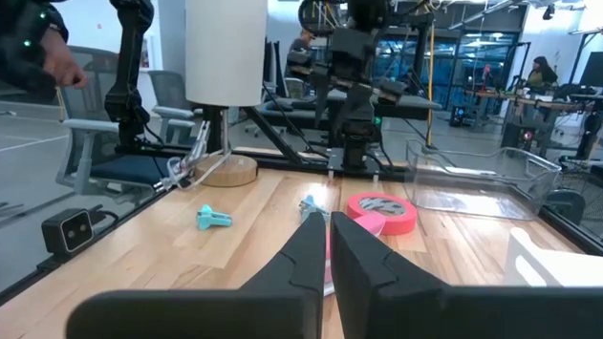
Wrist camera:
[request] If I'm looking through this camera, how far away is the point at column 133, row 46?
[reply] 0.76 meters from the camera.
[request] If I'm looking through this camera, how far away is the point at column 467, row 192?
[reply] 0.58 meters from the camera.
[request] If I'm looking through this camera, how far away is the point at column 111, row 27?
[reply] 4.99 meters from the camera.
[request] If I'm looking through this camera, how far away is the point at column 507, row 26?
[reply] 4.96 meters from the camera.
